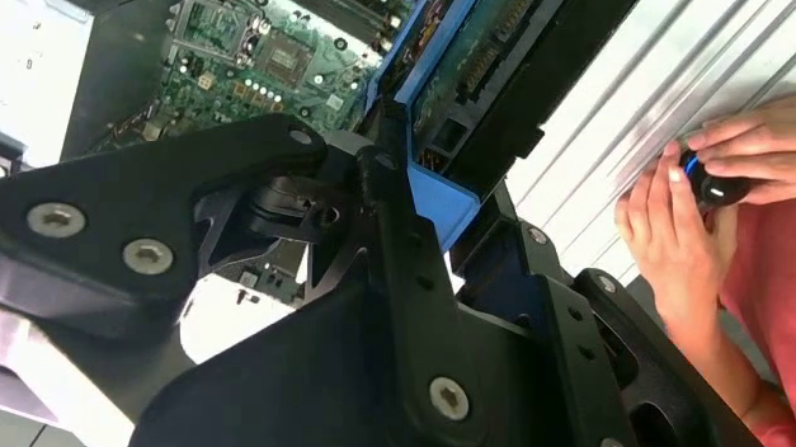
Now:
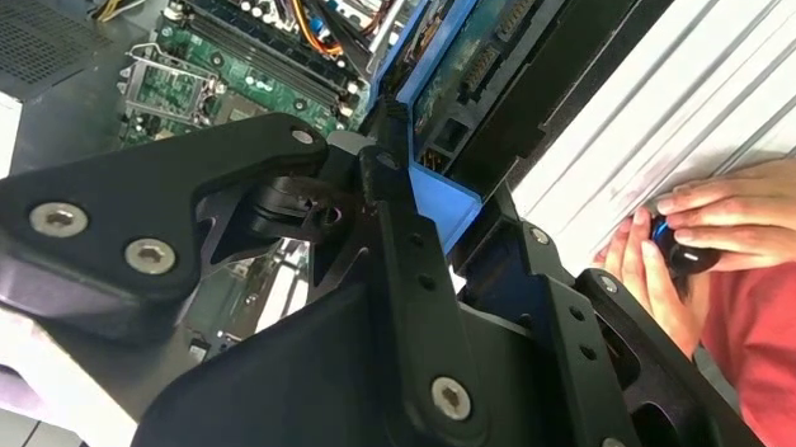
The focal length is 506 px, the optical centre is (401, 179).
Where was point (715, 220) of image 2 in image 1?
[747, 149]
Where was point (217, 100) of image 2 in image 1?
[260, 40]
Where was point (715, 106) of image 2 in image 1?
[744, 39]
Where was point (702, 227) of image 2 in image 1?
[734, 157]
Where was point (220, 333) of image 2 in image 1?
[268, 264]
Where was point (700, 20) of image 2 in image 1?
out of view
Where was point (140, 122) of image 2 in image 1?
[185, 63]
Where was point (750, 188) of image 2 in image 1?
[782, 116]
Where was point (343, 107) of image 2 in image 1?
[384, 41]
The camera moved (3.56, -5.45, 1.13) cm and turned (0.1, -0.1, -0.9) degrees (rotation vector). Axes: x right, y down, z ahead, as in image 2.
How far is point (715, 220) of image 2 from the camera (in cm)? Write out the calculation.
Same point in image 1: (747, 149)
Lens distortion: small
With the camera's turn undone = (747, 149) rotated by (-0.1, 0.1, 0.9) degrees = (749, 155)
Disparity in y = 155 - 220 = -65 px
Pixels from centre = 155 - 179 = -24 px
Depth = (focal length * move down - pixels from centre * move ahead) / disparity = (506 * (-5.45) - (-24) * 1.13) / (-65) = (-2757.7 - (-27.12)) / (-65) = -2730.58 / (-65) = 42.0 cm
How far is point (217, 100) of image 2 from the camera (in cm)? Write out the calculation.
Same point in image 1: (260, 40)
Lens distortion: small
With the camera's turn undone = (260, 40) rotated by (-0.1, 0.1, 0.9) degrees = (263, 39)
Disparity in y = 39 - 100 = -61 px
Pixels from centre = 39 - 179 = -140 px
Depth = (focal length * move down - pixels from centre * move ahead) / disparity = (506 * (-5.45) - (-140) * 1.13) / (-61) = (-2757.7 - (-158.2)) / (-61) = -2599.5 / (-61) = 42.6 cm
